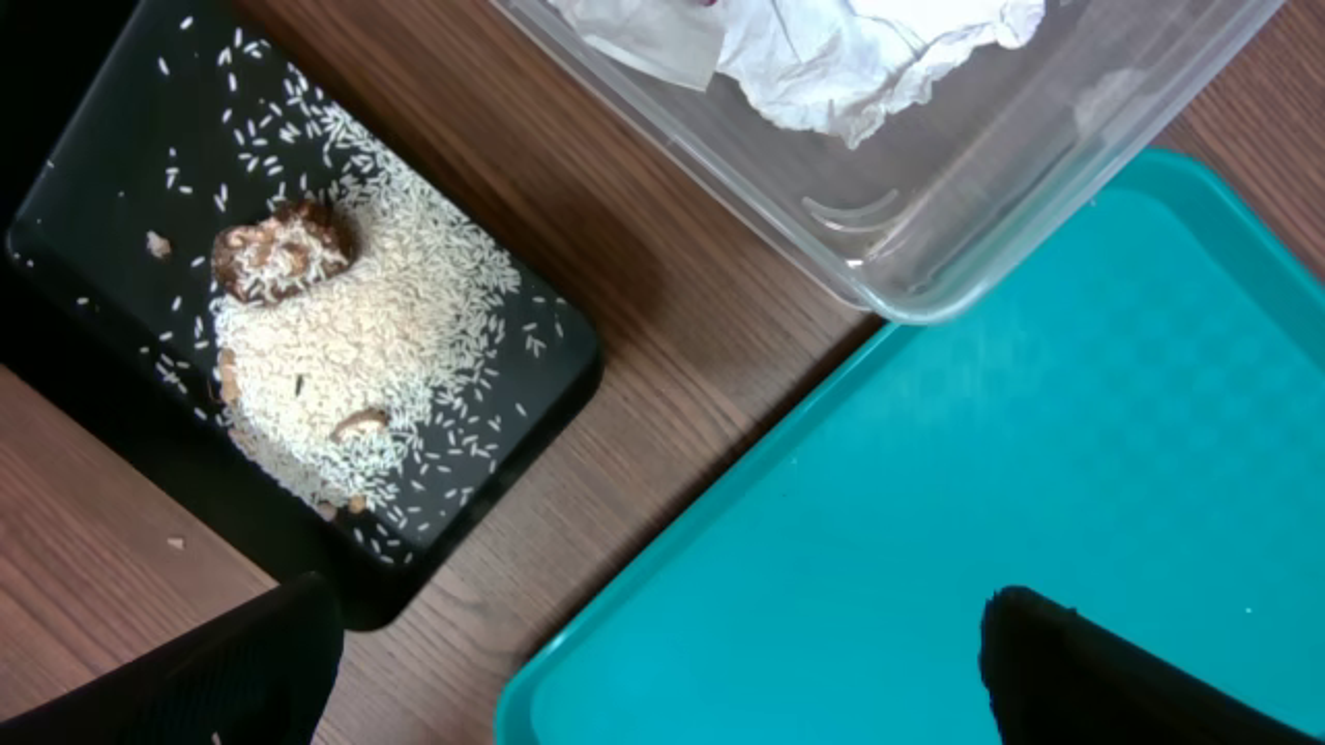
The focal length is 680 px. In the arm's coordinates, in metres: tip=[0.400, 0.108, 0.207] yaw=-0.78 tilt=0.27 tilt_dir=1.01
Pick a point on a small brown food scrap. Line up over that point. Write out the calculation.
Small brown food scrap: at (282, 255)
Spot straight below the gripper: (691, 356)
Error right in the picture ≈ -0.172 m
Error up in the picture ≈ 0.045 m
Picture right, in the arm's axes = (cos(yaw), sin(yaw)) = (cos(-0.78), sin(-0.78)) = (0.711, -0.703)
Picture up, in the arm's axes = (-sin(yaw), cos(yaw)) = (0.703, 0.711)
Move = error right × picture right + error up × picture up = -0.172 × (0.711, -0.703) + 0.045 × (0.703, 0.711) = (-0.091, 0.153) m
Target = tip + move = (0.400, 0.108) + (-0.091, 0.153) = (0.309, 0.261) m
Distance to move = √((-0.091)² + 0.153²) = 0.178 m
Lined up already (within 0.02 m)? 0.178 ≥ 0.02, so no
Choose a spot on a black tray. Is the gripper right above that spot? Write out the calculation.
Black tray: at (90, 290)
Spot straight below the gripper: (691, 356)
Error right in the picture ≈ -0.289 m
Error up in the picture ≈ 0.026 m
Picture right, in the arm's axes = (cos(yaw), sin(yaw)) = (cos(-0.78), sin(-0.78)) = (0.711, -0.703)
Picture up, in the arm's axes = (-sin(yaw), cos(yaw)) = (0.703, 0.711)
Move = error right × picture right + error up × picture up = -0.289 × (0.711, -0.703) + 0.026 × (0.703, 0.711) = (-0.187, 0.222) m
Target = tip + move = (0.400, 0.108) + (-0.187, 0.222) = (0.213, 0.330) m
Distance to move = √((-0.187)² + 0.222²) = 0.290 m
Lined up (within 0.02 m)? 0.290 ≥ 0.02, so no
